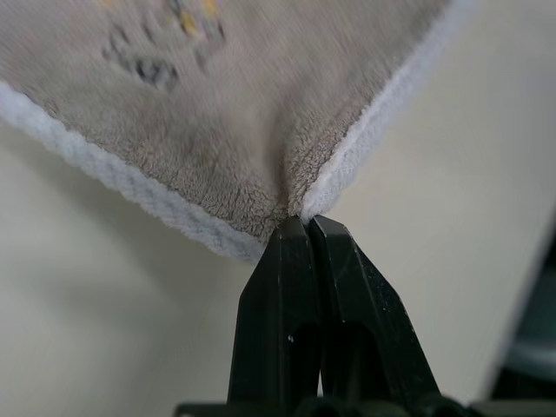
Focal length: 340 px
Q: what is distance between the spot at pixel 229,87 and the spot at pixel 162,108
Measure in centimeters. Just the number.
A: 2.3
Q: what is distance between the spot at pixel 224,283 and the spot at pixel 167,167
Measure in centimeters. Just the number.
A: 4.2
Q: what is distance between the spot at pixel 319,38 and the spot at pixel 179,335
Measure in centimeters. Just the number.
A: 11.3
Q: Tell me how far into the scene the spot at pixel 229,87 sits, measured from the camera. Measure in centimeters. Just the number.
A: 11.3
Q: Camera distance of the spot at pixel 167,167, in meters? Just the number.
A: 0.102
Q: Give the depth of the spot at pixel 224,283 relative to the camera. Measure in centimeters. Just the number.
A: 11.4
